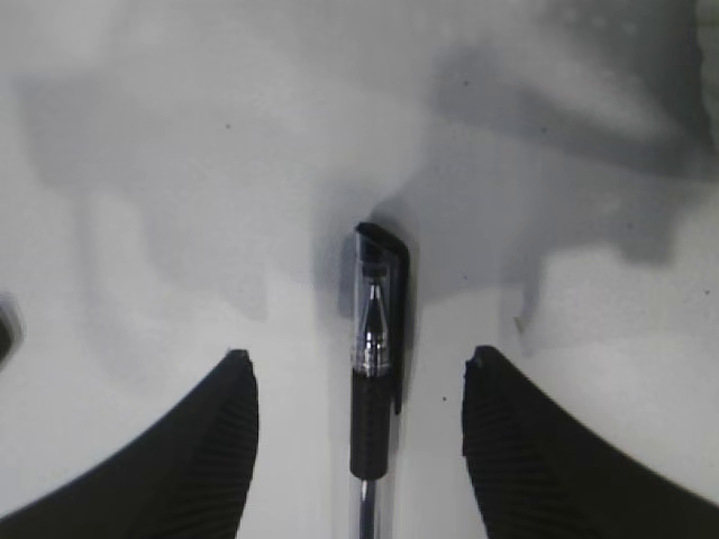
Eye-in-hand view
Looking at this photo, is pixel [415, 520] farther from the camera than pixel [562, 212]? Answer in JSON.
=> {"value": true}
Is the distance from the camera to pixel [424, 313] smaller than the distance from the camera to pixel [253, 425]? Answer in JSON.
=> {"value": false}
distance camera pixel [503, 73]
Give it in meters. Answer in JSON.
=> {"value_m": 0.120}
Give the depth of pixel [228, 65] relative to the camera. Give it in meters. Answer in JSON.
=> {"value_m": 0.131}
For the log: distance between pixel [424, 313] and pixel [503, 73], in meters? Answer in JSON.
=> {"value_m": 0.060}
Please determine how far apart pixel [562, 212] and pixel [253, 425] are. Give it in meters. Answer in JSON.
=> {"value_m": 0.082}
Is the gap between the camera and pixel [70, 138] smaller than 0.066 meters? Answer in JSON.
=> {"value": false}
